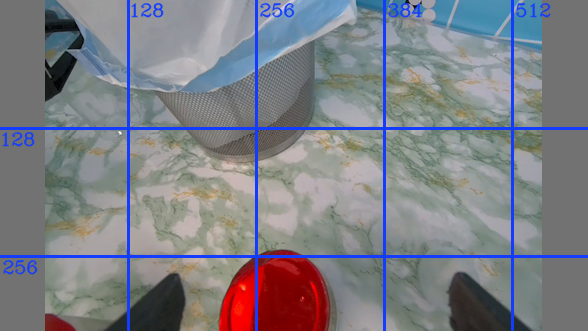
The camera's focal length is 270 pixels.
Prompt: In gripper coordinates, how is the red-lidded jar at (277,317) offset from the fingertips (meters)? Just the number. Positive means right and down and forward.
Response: [-0.018, 0.066, 0.031]

